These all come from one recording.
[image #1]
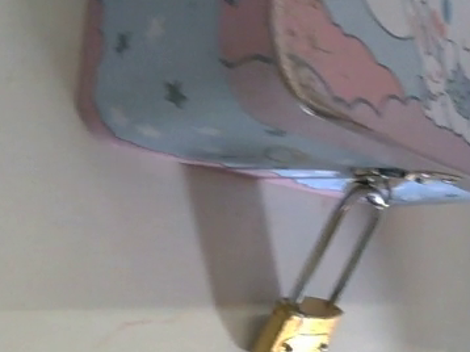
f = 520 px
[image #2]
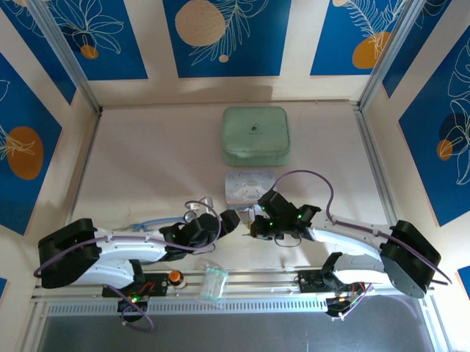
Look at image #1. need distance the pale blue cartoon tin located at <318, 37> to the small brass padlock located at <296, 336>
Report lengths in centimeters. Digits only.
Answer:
11.0
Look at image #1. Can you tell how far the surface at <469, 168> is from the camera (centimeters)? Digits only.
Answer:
14.7
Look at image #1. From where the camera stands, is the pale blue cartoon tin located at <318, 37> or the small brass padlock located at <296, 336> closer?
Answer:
pale blue cartoon tin
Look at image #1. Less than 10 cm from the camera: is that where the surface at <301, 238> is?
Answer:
No.
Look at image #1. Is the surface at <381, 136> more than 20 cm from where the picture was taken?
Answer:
No.
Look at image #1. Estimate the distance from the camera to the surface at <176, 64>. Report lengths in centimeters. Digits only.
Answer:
11.3
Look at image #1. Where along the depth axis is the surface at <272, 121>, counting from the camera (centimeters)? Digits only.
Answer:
10.6
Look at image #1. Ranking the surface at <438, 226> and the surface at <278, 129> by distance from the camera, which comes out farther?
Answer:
surface at <438, 226>
